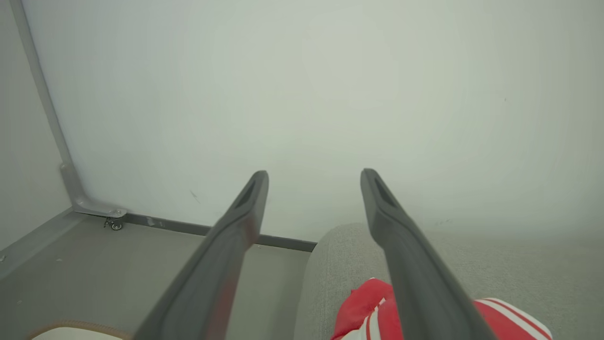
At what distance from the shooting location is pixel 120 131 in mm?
770

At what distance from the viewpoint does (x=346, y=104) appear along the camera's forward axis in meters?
0.638

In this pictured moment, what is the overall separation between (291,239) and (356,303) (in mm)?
605

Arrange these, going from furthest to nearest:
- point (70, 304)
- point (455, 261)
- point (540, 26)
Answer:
point (70, 304) > point (540, 26) > point (455, 261)

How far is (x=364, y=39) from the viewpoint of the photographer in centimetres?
56.2

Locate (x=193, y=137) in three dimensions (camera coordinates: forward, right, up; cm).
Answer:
(74.5, -34.4, 10.0)

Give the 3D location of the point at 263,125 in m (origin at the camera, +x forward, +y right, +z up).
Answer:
(0.697, -0.113, 0.128)

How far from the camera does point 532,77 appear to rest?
0.542 m

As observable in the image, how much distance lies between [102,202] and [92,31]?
631mm

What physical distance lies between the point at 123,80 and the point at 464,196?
1.101 metres

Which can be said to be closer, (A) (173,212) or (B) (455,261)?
(B) (455,261)

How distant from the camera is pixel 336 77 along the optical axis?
2.004 ft

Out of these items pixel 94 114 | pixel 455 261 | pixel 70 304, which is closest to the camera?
pixel 455 261

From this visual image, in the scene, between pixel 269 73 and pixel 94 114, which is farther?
pixel 94 114

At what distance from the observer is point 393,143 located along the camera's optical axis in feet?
2.195

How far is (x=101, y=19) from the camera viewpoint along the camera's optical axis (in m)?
0.621

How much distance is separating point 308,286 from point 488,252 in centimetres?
34.4

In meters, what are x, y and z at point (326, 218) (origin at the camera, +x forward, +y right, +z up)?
(0.818, 0.089, -0.177)

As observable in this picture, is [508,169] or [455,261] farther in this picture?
[508,169]

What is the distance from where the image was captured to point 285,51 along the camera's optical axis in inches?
23.57

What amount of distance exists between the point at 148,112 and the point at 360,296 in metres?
0.781

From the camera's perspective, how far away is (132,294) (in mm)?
677

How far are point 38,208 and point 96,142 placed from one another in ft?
0.974
